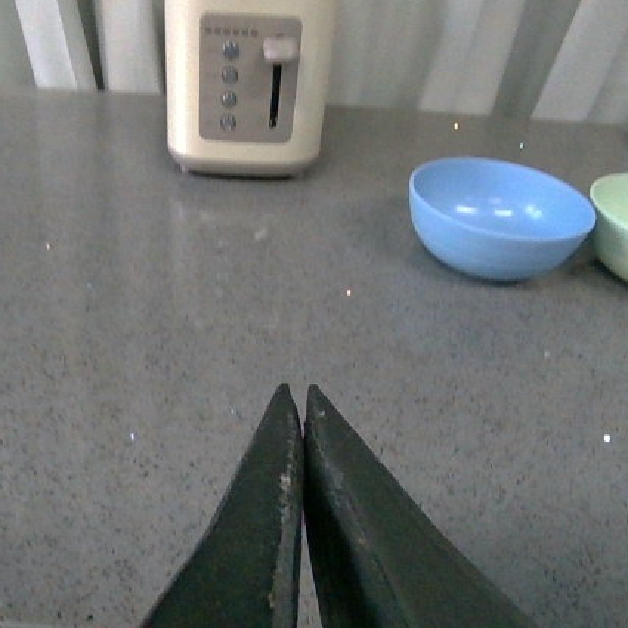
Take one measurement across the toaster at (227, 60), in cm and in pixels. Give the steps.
Real span ~ 13.9 cm
Edge pixels: (167, 60), (328, 60)
Apparent span = 328 - 167 = 161 px
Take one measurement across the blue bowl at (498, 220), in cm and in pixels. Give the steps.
Real span ~ 11.6 cm
Edge pixels: (410, 203), (584, 237)
Apparent span = sqrt((584 - 410)**2 + (237 - 203)**2) = 177 px
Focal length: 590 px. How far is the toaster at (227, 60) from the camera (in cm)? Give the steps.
Depth = focal length * real span / apparent span = 590 * 13.9 / 161 = 50.9 cm
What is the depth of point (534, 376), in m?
0.360
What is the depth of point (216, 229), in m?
0.491
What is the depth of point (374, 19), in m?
0.718
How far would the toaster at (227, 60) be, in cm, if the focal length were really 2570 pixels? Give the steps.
Depth = focal length * real span / apparent span = 2570 * 13.9 / 161 = 221.9 cm
